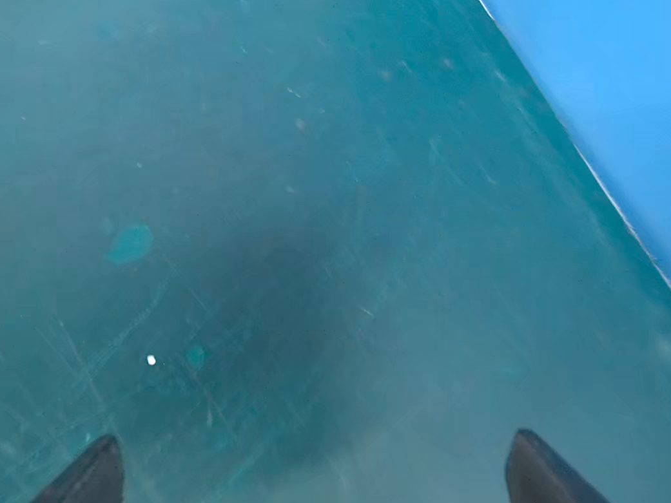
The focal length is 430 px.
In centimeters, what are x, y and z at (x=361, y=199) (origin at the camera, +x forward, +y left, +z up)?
(22.4, -1.3, 2.5)

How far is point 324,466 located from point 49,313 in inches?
5.08

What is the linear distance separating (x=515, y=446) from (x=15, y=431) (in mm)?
174

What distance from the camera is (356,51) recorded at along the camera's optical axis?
25.2cm

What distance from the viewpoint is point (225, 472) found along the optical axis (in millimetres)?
173

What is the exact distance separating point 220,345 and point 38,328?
0.075m

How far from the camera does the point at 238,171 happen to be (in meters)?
0.213

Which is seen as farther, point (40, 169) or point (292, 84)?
point (292, 84)

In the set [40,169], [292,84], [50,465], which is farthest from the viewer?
[292,84]

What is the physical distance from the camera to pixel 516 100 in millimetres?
268

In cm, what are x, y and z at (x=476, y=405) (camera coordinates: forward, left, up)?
(20.3, -6.2, -6.3)

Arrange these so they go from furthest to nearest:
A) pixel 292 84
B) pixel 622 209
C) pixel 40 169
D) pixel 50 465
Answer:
pixel 622 209 > pixel 292 84 > pixel 40 169 > pixel 50 465

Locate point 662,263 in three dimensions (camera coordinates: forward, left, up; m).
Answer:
(0.251, -0.176, -0.005)

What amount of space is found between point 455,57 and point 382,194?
0.344ft

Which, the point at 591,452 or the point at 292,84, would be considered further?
the point at 292,84

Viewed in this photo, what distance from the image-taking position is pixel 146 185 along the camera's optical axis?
0.657 feet

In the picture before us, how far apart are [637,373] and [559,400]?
47 mm

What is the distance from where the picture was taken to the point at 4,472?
15.6 cm

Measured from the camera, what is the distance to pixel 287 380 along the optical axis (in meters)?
0.189

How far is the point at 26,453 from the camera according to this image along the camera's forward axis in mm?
159

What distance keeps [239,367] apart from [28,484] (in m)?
0.085

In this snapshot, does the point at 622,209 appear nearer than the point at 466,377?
No

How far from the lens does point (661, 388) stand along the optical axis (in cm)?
22.7
